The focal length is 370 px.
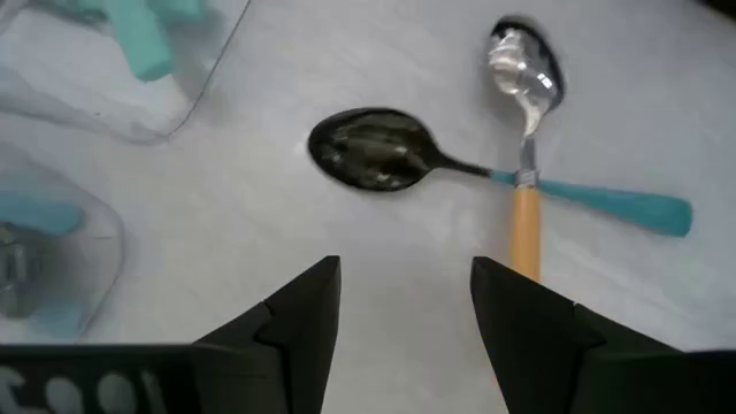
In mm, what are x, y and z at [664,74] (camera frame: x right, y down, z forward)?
(162, -75, 205)

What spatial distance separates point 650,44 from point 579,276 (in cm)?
13.7

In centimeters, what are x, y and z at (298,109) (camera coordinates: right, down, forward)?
(-4.0, -5.4, 20.3)

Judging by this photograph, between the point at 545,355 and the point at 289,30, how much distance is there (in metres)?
0.203

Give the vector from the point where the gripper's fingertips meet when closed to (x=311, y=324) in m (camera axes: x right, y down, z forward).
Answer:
(-0.022, 0.004, -0.036)

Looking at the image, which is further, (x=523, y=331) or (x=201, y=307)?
(x=201, y=307)

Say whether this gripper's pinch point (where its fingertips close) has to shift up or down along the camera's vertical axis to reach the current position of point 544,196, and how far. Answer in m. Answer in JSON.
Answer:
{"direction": "up", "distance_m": 0.025}

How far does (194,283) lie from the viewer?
19.3 centimetres

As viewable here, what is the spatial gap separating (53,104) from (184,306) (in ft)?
0.431

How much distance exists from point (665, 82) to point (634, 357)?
219 mm

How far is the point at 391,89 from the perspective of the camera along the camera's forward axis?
204 millimetres

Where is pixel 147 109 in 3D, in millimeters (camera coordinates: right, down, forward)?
(-121, -54, 200)

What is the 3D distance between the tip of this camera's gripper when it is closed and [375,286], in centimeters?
8.8

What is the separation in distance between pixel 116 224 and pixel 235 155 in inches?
2.82

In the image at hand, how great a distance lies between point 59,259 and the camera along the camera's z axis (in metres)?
0.191

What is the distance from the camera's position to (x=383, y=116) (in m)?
0.193

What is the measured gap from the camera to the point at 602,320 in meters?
0.068

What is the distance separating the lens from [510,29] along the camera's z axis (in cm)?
20.1

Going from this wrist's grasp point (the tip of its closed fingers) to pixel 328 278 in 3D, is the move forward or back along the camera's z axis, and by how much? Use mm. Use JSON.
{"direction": "back", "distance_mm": 21}

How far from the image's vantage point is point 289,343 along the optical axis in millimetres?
61

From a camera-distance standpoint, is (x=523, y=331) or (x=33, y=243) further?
(x=33, y=243)

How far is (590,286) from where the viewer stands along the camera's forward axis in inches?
7.62

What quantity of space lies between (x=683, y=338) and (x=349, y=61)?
0.752ft

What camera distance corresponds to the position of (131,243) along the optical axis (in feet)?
0.638
